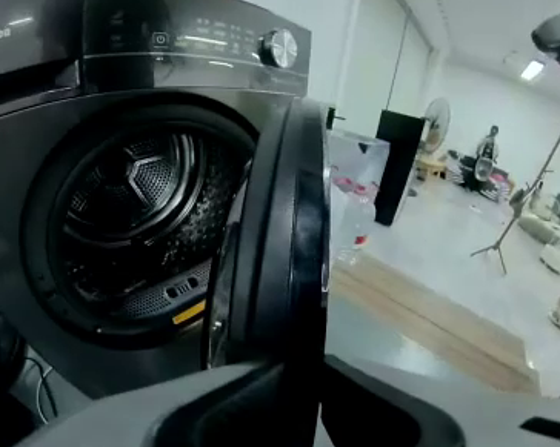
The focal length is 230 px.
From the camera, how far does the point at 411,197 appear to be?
116.45 inches

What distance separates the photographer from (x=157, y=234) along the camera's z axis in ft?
1.344

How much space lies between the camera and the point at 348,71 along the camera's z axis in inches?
76.99

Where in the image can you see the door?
[273,238]

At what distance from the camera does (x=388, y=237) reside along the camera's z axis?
1.984 meters

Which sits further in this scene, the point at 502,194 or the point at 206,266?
the point at 502,194

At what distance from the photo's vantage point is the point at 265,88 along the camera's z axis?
0.374 m

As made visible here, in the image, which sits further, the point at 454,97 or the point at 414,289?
the point at 454,97

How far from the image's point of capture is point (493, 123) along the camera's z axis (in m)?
3.550

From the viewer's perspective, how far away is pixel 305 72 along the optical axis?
1.405 ft

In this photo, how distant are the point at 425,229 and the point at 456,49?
446.2 cm

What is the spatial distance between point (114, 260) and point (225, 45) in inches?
15.46

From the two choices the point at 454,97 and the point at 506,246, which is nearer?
the point at 506,246

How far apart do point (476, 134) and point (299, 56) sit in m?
5.569

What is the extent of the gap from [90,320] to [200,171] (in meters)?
0.331

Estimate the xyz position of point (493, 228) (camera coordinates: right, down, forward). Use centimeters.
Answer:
(283.0, 0.5, 238.6)

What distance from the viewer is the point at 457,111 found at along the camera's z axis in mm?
3972

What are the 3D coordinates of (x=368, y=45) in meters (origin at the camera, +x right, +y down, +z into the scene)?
(0.886, -1.914, 2.048)

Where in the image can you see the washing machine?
[42, 100]
